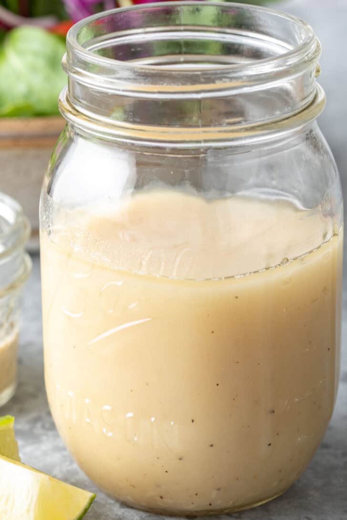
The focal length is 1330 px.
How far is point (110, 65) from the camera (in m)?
0.34
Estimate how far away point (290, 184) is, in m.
0.35
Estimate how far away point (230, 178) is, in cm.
34.7
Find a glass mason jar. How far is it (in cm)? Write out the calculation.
Position in the image: (193, 256)
Endpoints: (193, 1), (193, 511)
Size in the image = 511 − 1 = 510 px
Actual size ≈ 13.6 cm
Depth = focal length × actual size / size in the image = 1330 × 13.6 / 510 = 35.5 cm
